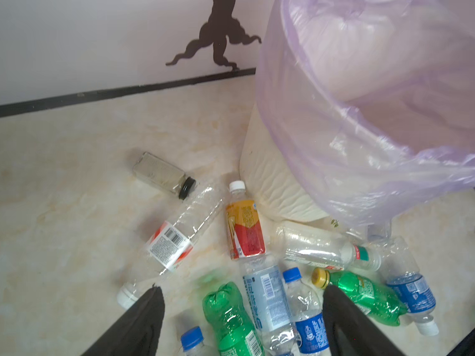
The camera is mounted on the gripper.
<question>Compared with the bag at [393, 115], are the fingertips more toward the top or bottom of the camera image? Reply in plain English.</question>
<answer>The fingertips are nearer the bottom of the camera image than the bag at [393, 115].</answer>
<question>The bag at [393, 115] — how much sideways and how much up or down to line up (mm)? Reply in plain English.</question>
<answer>Needs 251 millimetres to the right and 22 millimetres up to point at the bag.</answer>
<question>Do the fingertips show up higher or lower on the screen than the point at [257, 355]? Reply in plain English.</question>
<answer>The fingertips are higher in the camera image.</answer>
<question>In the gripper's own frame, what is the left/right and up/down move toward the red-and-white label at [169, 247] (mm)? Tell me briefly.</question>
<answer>Go 106 millimetres to the left and 136 millimetres down.</answer>
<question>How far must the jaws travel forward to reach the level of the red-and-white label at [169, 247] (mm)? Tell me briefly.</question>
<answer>178 millimetres more.</answer>
